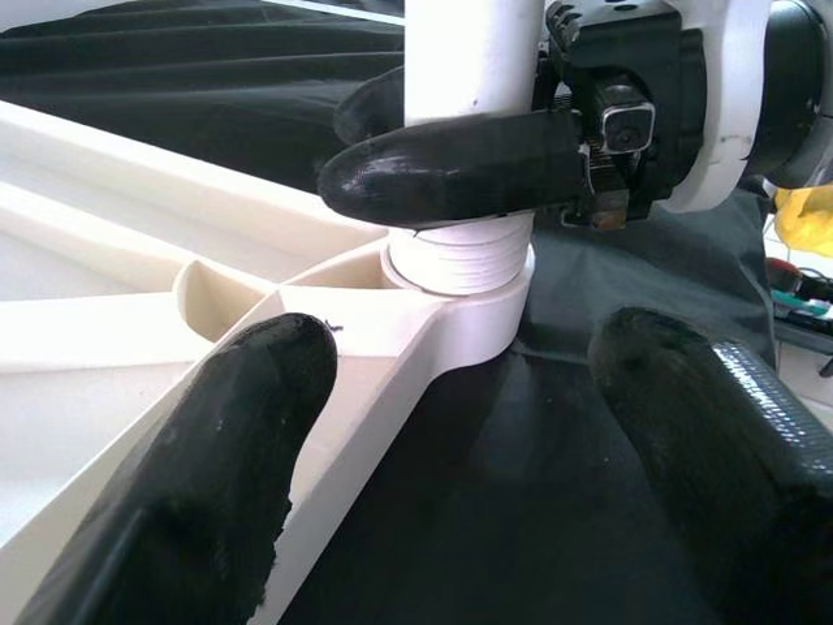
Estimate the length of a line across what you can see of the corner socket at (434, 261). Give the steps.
Physical span ≈ 4.9 cm
Edges: (383, 267), (527, 251)
Span in the image = √((527 - 383)² + (267 - 251)²) = 145 px
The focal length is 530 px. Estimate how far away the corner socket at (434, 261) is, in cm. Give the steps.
Distance = focal length × physical span / span in the image = 530 × 4.9 / 145 = 17.9 cm
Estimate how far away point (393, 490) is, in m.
0.178
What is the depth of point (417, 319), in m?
0.180
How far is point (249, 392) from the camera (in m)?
0.071
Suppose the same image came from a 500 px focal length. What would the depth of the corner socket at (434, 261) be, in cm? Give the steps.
Distance = focal length × physical span / span in the image = 500 × 4.9 / 145 = 16.9 cm
